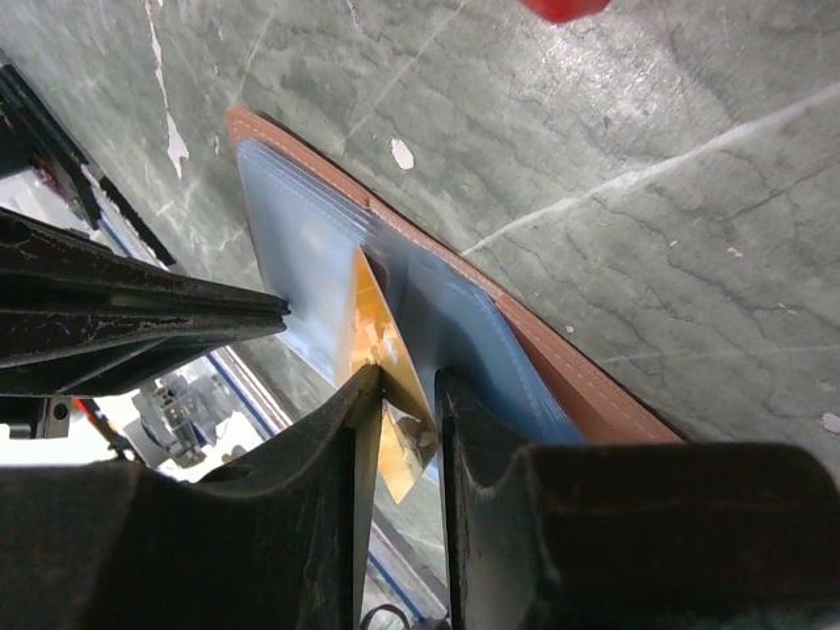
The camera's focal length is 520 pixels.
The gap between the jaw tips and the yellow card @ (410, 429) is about 1.7 centimeters.
